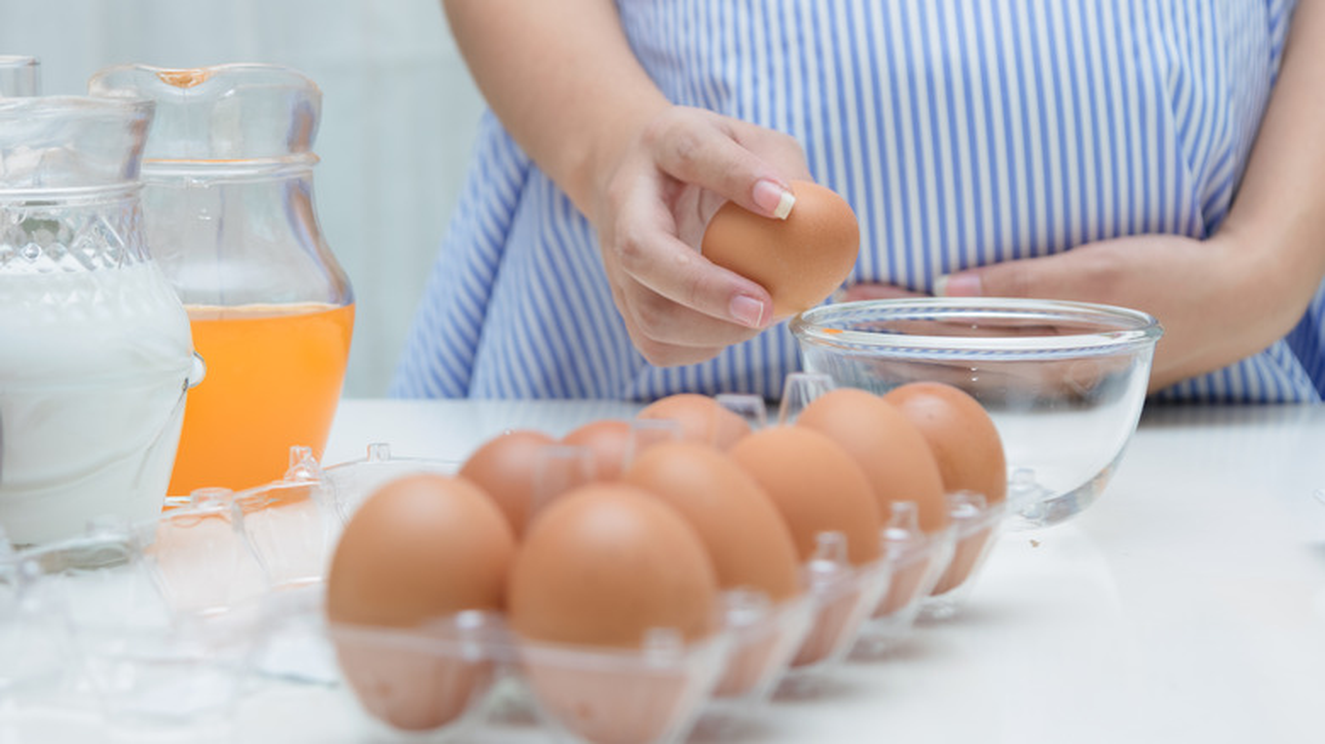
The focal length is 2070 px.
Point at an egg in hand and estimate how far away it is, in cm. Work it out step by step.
Location: (789, 247)
Edges: (700, 250), (858, 245)
Span in the image = √((858 - 700)² + (250 - 245)²) = 158 px
Actual span ≈ 5.5 cm
Distance from the camera = focal length × actual span / span in the image = 2070 × 5.5 / 158 = 72.1 cm
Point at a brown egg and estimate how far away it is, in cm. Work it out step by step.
Location: (415, 590)
Edges: (394, 726), (435, 474)
Span in the image = √((435 - 394)² + (726 - 474)²) = 255 px
Actual span ≈ 6.1 cm
Distance from the camera = focal length × actual span / span in the image = 2070 × 6.1 / 255 = 49.5 cm
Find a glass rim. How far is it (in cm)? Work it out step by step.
Location: (975, 308)
Edges: (789, 325), (1162, 328)
Span in the image = √((1162 - 789)² + (328 - 325)²) = 373 px
Actual span ≈ 13.2 cm
Distance from the camera = focal length × actual span / span in the image = 2070 × 13.2 / 373 = 73.3 cm
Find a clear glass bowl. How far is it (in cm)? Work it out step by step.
Location: (1014, 379)
Edges: (800, 315), (1137, 420)
Span in the image = √((1137 - 800)² + (420 - 315)²) = 353 px
Actual span ≈ 11.7 cm
Distance from the camera = focal length × actual span / span in the image = 2070 × 11.7 / 353 = 68.6 cm
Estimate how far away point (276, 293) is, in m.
0.71
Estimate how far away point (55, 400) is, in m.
0.62
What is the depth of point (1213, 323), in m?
0.90
